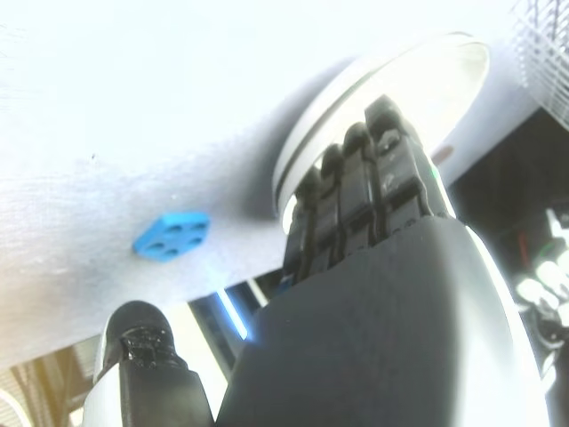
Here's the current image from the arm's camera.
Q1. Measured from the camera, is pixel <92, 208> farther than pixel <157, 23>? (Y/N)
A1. Y

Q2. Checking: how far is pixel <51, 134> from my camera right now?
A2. Looking through the camera, pixel <51, 134> is about 4.4 inches away.

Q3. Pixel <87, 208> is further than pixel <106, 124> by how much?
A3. Measured from the camera, pixel <87, 208> sits behind pixel <106, 124> by 1.1 inches.

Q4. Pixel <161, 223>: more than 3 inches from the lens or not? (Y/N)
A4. Y

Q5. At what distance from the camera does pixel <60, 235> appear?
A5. The z-distance from the camera to pixel <60, 235> is 6.1 inches.

